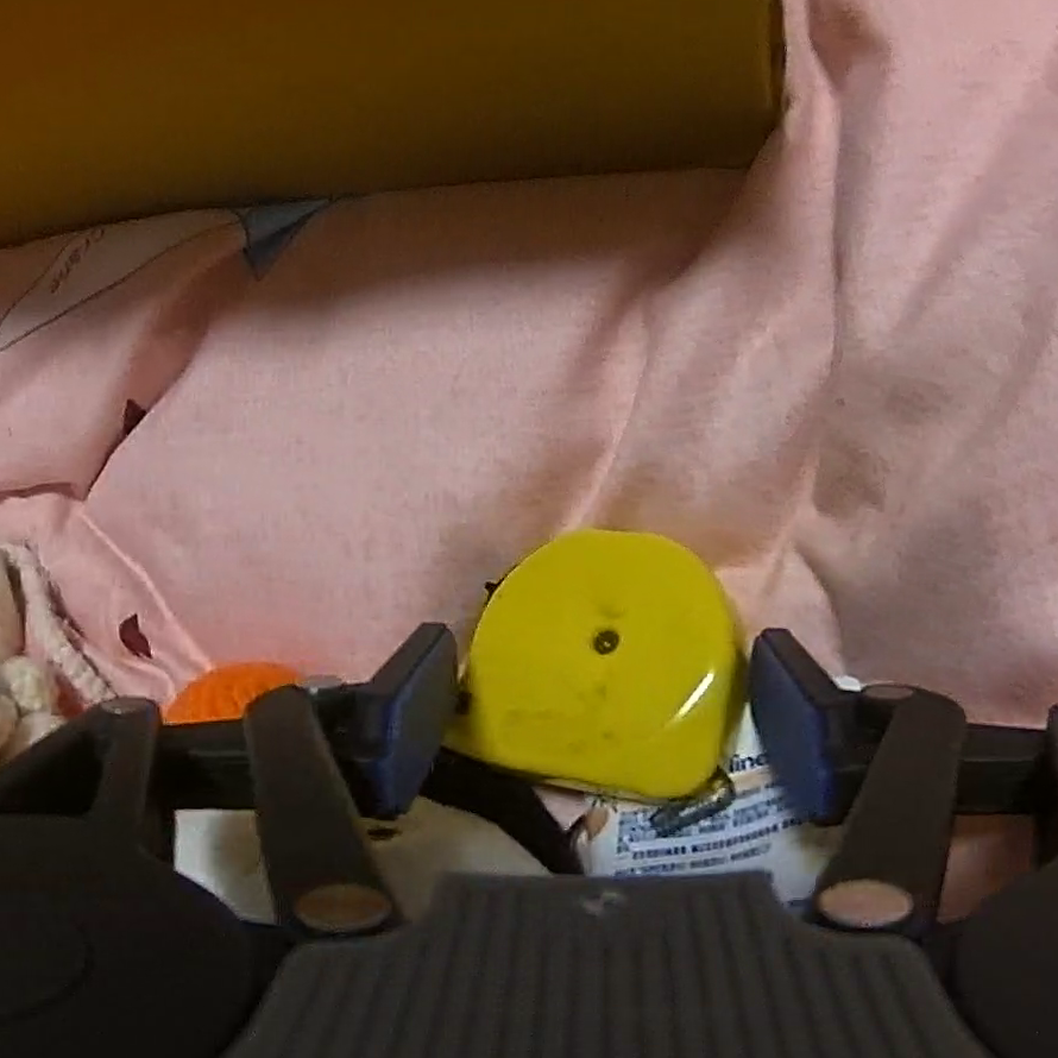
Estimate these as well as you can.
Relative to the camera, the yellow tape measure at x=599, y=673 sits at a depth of 12.2cm.
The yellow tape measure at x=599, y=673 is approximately 4.2cm in width.
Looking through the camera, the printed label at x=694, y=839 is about 11.5cm away.
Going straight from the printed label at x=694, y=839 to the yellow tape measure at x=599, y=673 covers 2.8cm.
